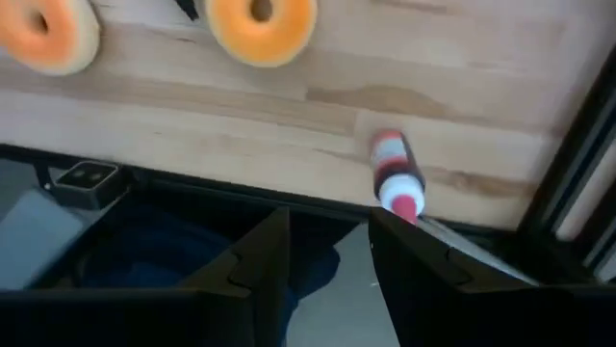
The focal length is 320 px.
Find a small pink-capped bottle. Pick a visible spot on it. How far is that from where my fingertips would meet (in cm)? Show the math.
Where the fingertips would meet: at (337, 226), depth ≈ 10.9 cm
Small pink-capped bottle: at (396, 176), depth ≈ 20.8 cm
Ahead = object depth - fingertip depth = 20.8 - 10.9 = 9.9 cm
Right of the fingertips ≈ 4.8 cm
Down from the fingertips ≈ -1.6 cm
Straight-line distance = sqrt(ahead^2 + right^2 + down^2) = sqrt(9.9^2 + 4.8^2 + (-1.6)^2) = 11.1 cm
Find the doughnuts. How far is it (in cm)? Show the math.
Location: (261, 29)
Edge pixels: (212, 33), (312, 33)
Span in the image = 312 - 212 = 100 px
Physical span ≈ 7.6 cm
Distance = focal length * physical span / span in the image = 320 * 7.6 / 100 = 24.3 cm
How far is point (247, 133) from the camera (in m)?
0.30
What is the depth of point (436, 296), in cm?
6.5
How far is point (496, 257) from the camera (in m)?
0.30
